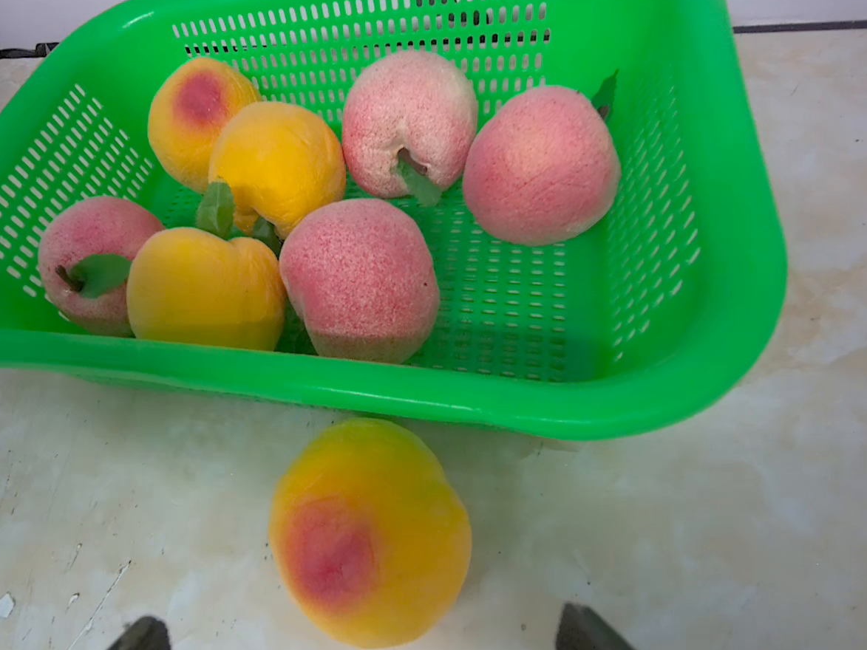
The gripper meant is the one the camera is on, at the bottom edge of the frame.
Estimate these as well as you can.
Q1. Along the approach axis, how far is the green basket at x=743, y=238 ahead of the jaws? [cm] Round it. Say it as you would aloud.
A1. ten centimetres

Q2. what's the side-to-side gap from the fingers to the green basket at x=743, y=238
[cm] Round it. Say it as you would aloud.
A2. right twelve centimetres

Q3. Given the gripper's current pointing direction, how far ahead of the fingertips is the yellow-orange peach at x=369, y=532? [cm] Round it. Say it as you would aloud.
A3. six centimetres

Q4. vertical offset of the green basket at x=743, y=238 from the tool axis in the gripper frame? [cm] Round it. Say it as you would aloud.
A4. up five centimetres

